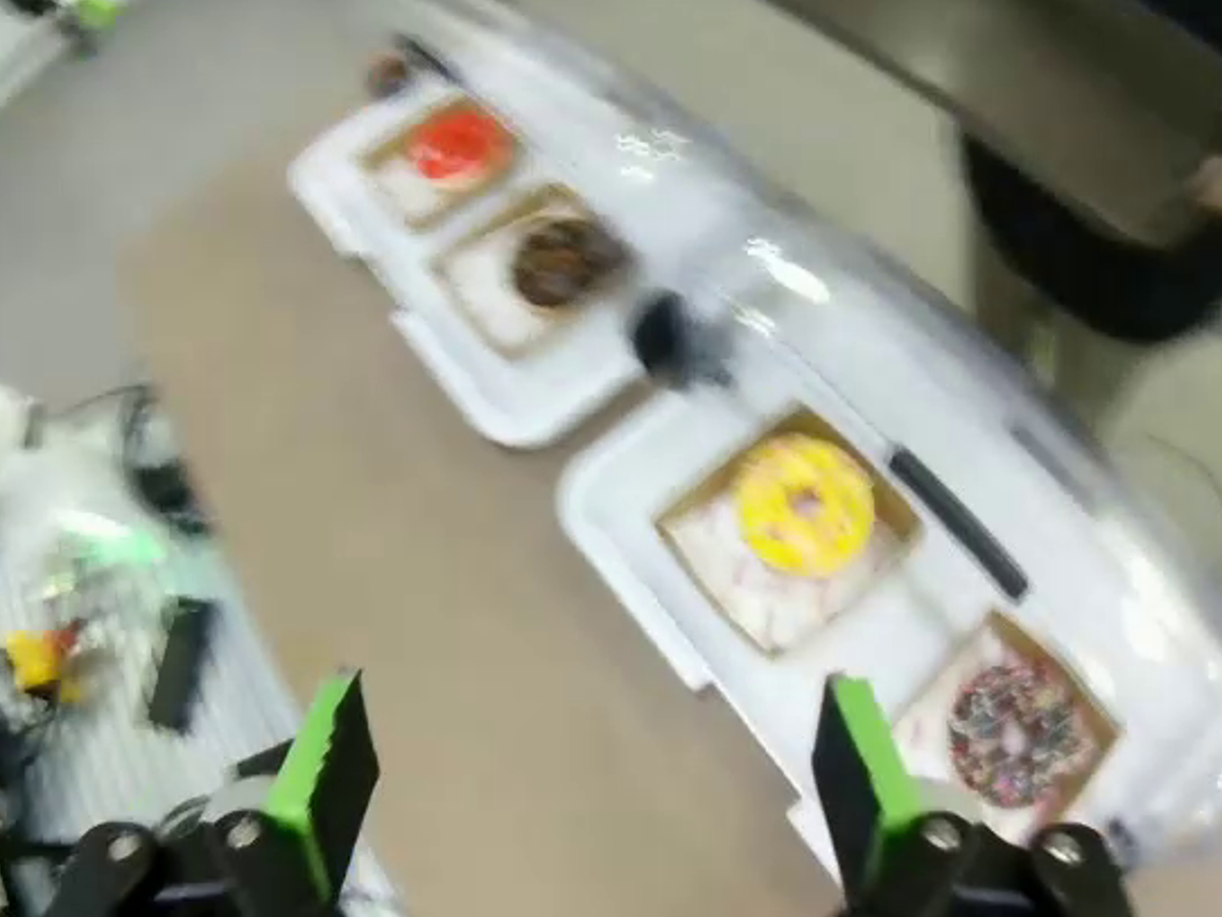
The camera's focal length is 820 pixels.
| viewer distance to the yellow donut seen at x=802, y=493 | 54.0 centimeters |
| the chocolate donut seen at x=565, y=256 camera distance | 67.4 centimeters |
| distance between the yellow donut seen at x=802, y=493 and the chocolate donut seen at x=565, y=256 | 28.5 centimeters |
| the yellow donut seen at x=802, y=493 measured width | 9.4 centimeters |
